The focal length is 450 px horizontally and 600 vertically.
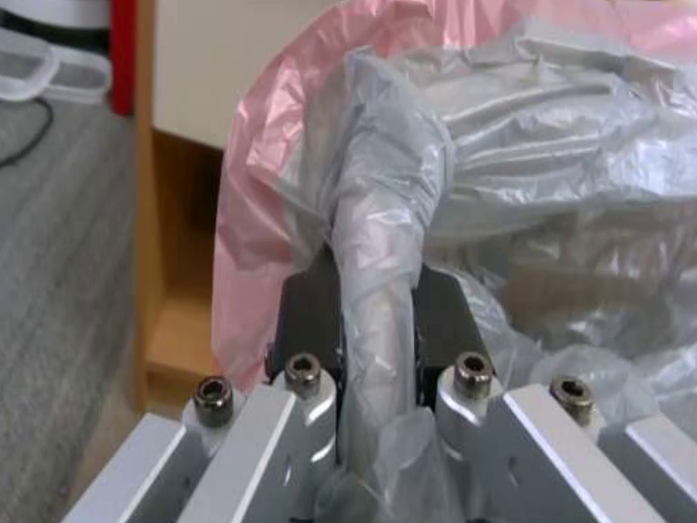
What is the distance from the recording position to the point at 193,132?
337mm

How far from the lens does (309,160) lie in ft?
0.438

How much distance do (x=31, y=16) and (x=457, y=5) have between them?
98.4 cm

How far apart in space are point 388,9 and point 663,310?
12.5 cm

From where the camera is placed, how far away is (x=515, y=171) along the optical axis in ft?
0.465

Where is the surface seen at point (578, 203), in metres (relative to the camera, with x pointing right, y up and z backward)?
(0.073, 0.014, -0.146)

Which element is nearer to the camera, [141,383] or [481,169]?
[481,169]

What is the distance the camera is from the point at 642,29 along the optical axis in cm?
15.9

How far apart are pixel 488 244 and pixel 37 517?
18.05 inches

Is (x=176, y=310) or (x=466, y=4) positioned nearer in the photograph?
(x=466, y=4)

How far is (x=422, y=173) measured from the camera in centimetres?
11.1

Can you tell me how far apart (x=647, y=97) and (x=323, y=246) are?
11.6 centimetres

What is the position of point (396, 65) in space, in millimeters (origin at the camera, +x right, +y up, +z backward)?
(15, 45, -139)

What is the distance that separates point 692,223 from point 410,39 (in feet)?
0.348

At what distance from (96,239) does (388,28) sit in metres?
0.612

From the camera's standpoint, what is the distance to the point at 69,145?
726mm

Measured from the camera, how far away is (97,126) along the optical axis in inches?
30.90

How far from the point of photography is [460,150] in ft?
0.444

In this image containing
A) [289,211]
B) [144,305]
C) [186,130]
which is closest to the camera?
[289,211]

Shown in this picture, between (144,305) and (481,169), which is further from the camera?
(144,305)

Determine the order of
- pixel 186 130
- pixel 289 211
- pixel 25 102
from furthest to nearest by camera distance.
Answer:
1. pixel 25 102
2. pixel 186 130
3. pixel 289 211

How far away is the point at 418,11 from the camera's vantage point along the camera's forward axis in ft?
0.479

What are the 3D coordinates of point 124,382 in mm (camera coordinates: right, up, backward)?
(-262, -107, -508)
